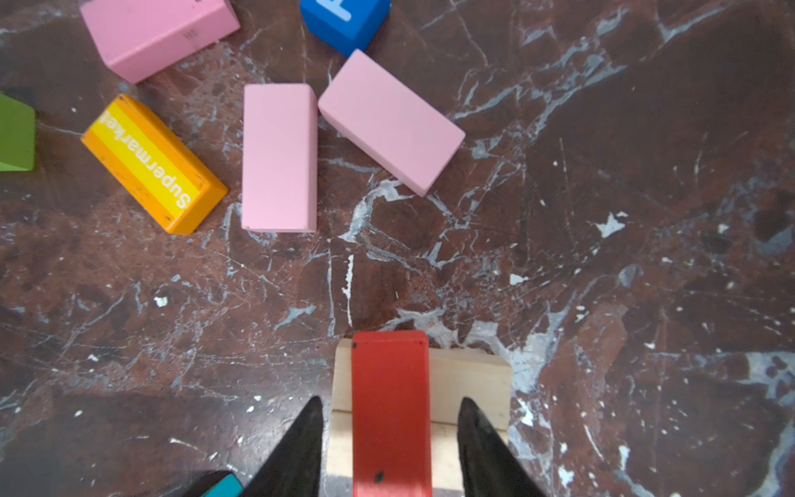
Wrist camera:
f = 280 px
Moving the red oblong block @ (387, 354) over to the orange block @ (142, 152) requires a horizontal shift in the frame to the left.
Vertical direction in the photo, the pale pink block @ (280, 107) to the red oblong block @ (387, 354): down.
The photo shows the orange block @ (142, 152), relative to the pale pink block @ (280, 107), on the left.
Along the image's vertical axis, the red oblong block @ (387, 354) is displaced from the orange block @ (142, 152) in this direction: down.
